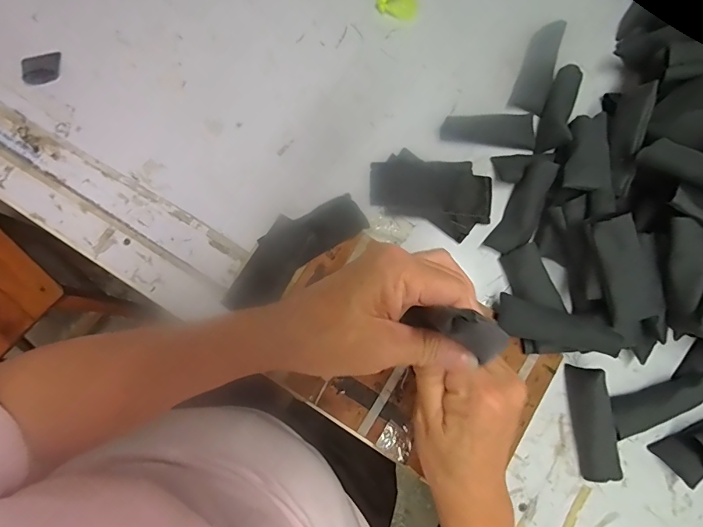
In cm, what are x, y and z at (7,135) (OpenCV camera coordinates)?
(-40.1, -14.9, 45.7)

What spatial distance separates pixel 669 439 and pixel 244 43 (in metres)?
0.643

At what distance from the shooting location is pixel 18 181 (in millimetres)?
450

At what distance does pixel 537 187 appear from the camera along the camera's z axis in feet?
1.386

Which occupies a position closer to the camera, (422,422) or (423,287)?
(423,287)

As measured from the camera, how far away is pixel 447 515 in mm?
228

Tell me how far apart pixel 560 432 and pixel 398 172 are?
1.056ft

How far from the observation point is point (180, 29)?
19.56 inches

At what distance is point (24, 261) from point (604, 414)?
933mm

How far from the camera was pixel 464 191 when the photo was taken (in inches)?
17.75

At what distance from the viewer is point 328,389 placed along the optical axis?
1.286ft

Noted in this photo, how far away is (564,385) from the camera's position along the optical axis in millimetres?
407

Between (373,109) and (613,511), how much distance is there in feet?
1.615

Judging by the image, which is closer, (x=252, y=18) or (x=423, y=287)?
(x=423, y=287)

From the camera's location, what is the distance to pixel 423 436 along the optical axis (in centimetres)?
22.7

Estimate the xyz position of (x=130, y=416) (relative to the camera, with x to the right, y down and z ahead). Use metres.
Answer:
(-0.136, 0.095, 0.237)

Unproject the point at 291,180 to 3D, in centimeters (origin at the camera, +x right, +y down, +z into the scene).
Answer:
(-6.9, -9.4, 45.1)

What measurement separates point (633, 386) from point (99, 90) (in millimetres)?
687

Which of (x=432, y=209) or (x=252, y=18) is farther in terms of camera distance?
(x=252, y=18)

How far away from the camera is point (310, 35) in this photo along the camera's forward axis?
50.3 centimetres

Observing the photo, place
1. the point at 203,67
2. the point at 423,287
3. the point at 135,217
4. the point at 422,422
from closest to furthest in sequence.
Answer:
the point at 423,287
the point at 422,422
the point at 135,217
the point at 203,67

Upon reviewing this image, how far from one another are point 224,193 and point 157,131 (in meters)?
0.116

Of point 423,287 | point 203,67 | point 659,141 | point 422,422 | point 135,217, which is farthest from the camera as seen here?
point 203,67
